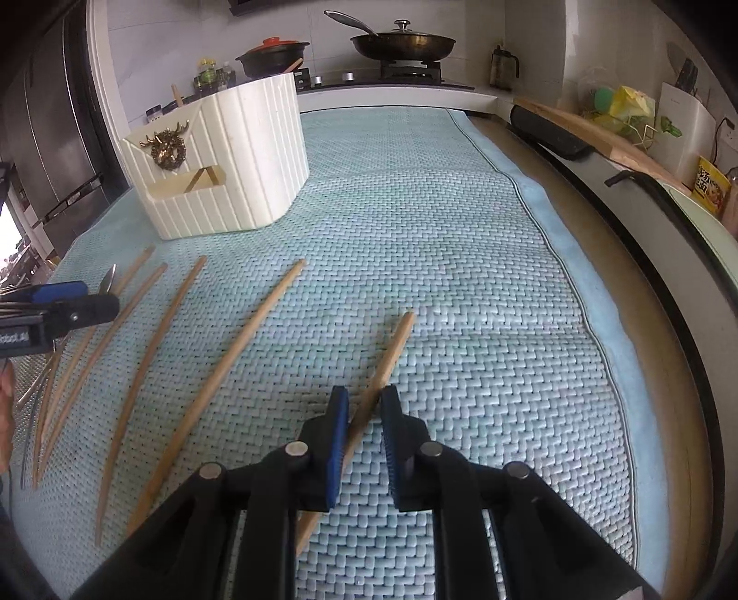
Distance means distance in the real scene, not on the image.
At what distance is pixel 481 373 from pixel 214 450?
0.139m

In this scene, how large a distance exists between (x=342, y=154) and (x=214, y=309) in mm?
278

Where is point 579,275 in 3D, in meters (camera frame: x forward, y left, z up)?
(0.171, -0.166, 0.034)

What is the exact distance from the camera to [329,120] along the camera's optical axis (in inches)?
18.49

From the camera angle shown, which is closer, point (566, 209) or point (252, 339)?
point (252, 339)

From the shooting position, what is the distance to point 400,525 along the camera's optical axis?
3.67 inches

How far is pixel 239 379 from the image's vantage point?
0.459 feet

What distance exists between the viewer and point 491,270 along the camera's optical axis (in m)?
0.177

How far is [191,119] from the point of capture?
139 millimetres

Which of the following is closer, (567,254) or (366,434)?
(366,434)

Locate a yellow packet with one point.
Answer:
[713, 184]

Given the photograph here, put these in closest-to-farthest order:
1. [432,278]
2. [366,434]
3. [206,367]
[366,434] → [206,367] → [432,278]

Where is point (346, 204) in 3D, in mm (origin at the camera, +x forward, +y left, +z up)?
(241, 16, 104)

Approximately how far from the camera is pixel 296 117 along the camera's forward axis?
0.220 m

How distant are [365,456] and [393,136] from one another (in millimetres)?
438

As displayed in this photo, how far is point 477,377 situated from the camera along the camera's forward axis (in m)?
0.132

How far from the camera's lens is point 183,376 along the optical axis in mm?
142

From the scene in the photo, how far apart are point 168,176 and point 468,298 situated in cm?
25.7
